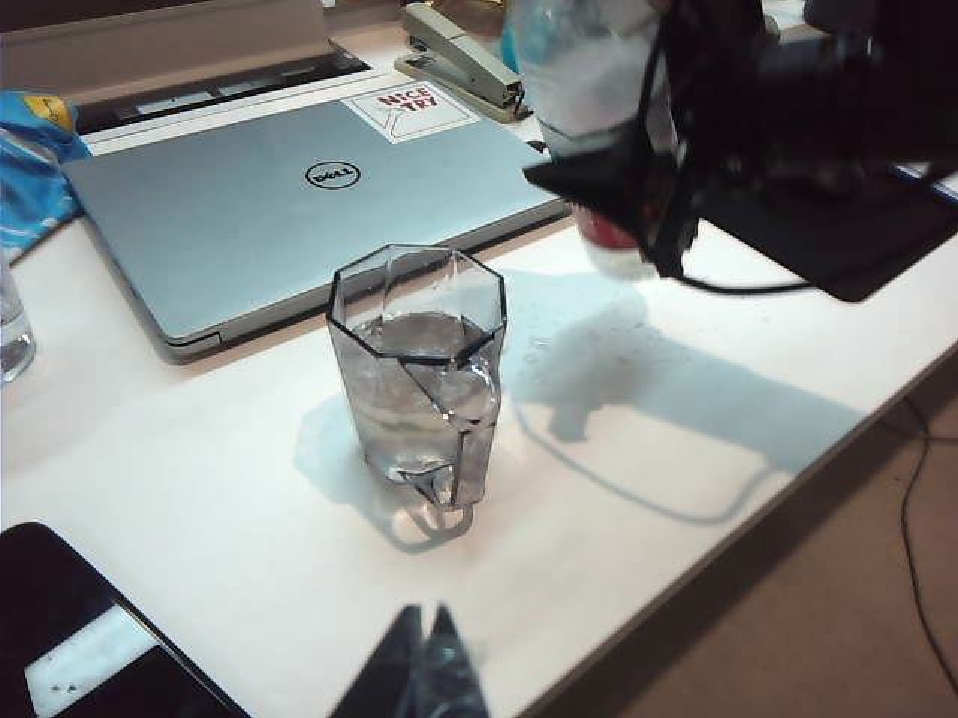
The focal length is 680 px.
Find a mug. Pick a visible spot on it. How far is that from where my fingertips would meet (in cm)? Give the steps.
Where the fingertips would meet: at (425, 633), depth ≈ 9.5 cm
Mug: at (421, 373), depth ≈ 26.9 cm
Forward = object depth - fingertip depth = 26.9 - 9.5 = 17.4 cm
Right of the fingertips ≈ -1.9 cm
Down from the fingertips ≈ -3.3 cm
Total distance = √(forward² + right² + down²) = √(17.4² + (-1.9)² + (-3.3)²) = 17.8 cm
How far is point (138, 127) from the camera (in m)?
0.578
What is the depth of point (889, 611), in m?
1.115
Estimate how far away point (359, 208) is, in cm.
48.1
